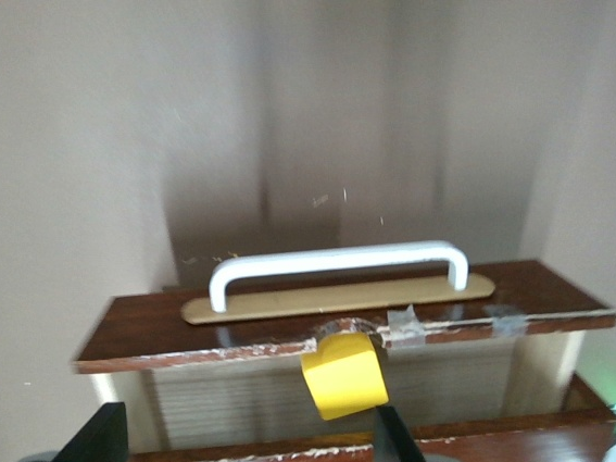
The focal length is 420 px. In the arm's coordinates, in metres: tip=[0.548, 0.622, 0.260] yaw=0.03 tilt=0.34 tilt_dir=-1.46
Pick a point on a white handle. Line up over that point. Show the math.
White handle: at (428, 250)
Where the gripper would land: (260, 202)
Error right in the picture ~ 0.108 m
Error up in the picture ~ 0.016 m (measured parallel to the ground, though from here the point appears below the landing spot)
Picture right, in the arm's axes = (cos(yaw), sin(yaw)) = (cos(0.03), sin(0.03)) = (1.000, 0.030)
Picture up, in the arm's axes = (-sin(yaw), cos(yaw)) = (-0.030, 1.000)
Move = error right * picture right + error up * picture up = 0.108 * (1.000, 0.030) + 0.016 * (-0.030, 1.000) = (0.108, 0.019) m
Target = tip + move = (0.548, 0.622) + (0.108, 0.019) = (0.656, 0.641) m
Distance to move = sqrt(0.108**2 + 0.019**2) = 0.110 m
Lined up already (within 0.02 m)? 0.110 >= 0.02, so no
